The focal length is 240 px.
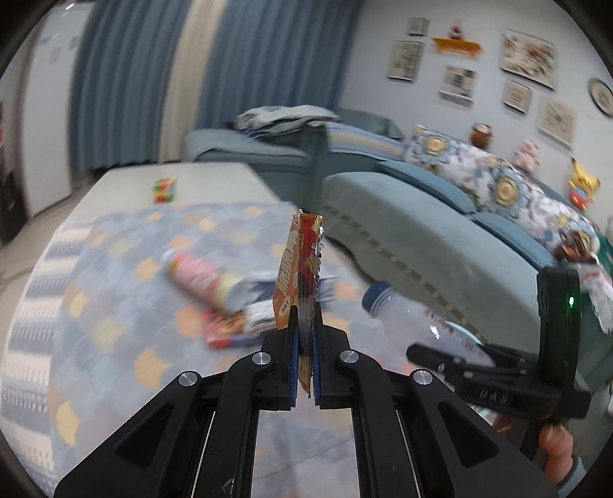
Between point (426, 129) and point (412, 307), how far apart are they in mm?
1632

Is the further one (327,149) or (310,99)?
(310,99)

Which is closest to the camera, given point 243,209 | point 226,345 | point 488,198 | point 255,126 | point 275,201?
point 226,345

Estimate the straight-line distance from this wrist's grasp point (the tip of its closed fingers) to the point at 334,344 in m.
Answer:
0.050

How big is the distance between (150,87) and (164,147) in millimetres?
602

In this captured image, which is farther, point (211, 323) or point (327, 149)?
point (327, 149)

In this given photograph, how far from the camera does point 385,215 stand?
3.257ft

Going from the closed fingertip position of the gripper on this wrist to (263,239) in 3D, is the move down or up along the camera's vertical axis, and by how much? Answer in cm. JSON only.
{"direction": "up", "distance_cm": 6.6}

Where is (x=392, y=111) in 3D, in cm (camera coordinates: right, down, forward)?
(78.5, -130.2, 177.1)

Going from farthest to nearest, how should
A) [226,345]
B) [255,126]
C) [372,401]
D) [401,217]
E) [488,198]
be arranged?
[255,126] > [488,198] > [401,217] > [226,345] > [372,401]

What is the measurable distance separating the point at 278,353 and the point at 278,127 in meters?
1.529

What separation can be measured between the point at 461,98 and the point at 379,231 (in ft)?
4.471

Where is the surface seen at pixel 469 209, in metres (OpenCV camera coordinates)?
(0.856, -0.235, 1.015)

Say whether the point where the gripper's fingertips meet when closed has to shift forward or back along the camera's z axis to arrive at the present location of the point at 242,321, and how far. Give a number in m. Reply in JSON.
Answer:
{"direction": "forward", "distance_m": 0.162}

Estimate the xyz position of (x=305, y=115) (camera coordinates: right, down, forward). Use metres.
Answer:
(-0.004, -0.908, 1.363)

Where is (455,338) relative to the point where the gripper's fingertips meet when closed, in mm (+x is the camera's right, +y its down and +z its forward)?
(127, 37, 32)

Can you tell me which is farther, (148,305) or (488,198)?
(488,198)

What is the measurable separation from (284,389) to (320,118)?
163.9 cm

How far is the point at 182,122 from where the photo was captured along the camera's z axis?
165.7 cm

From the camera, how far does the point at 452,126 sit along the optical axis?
1353 millimetres

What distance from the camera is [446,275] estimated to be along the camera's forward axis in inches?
30.52

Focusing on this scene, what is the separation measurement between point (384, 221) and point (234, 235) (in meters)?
0.719

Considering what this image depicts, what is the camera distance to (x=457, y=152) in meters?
1.144

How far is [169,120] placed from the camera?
1570mm

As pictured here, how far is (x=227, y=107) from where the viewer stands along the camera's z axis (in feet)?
5.899

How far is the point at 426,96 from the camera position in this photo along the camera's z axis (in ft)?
4.766

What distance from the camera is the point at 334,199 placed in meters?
1.266
